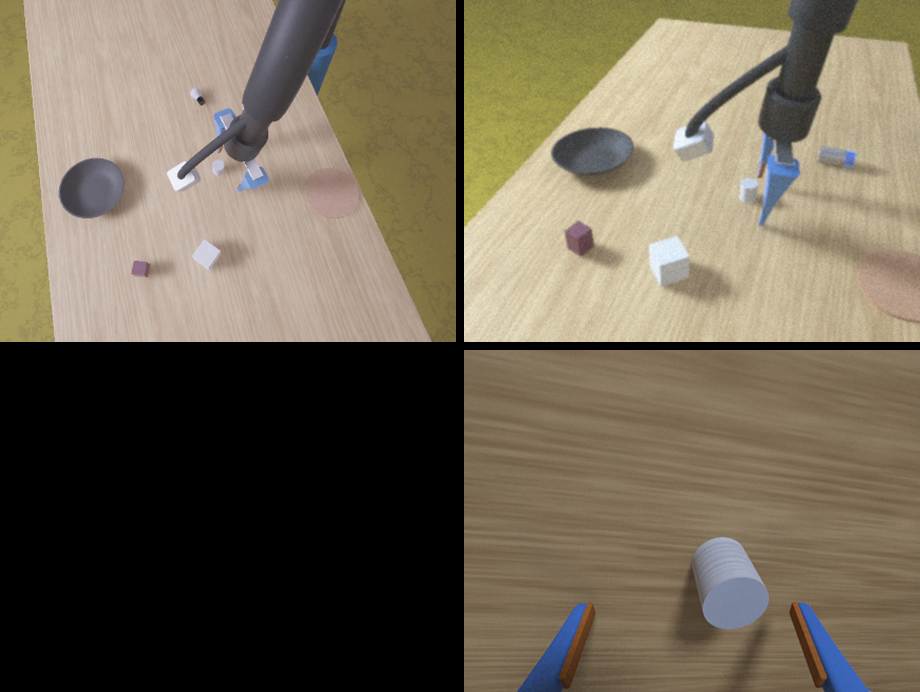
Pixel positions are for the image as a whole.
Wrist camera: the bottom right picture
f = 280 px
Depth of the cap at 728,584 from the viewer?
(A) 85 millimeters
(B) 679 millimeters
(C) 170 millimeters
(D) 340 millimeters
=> A
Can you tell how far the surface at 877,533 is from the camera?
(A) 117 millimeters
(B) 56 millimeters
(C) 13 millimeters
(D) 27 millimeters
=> A
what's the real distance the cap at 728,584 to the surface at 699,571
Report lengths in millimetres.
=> 15 millimeters
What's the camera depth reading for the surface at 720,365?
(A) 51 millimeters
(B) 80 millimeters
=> B
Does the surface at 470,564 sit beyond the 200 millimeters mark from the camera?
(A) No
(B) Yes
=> A
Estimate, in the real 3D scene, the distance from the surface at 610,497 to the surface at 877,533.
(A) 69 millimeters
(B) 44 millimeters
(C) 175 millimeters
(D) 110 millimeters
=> D
